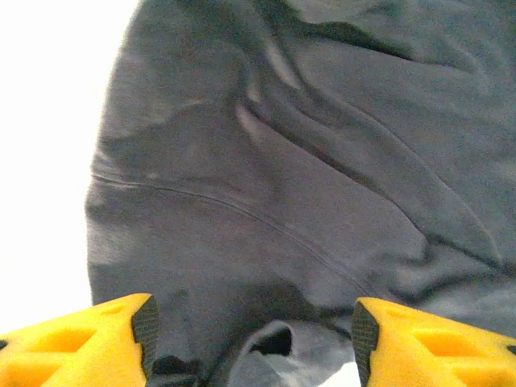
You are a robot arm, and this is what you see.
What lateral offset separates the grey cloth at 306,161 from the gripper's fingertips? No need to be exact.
4 cm right
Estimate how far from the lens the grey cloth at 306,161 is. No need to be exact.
22 cm
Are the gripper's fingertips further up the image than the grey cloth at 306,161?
no
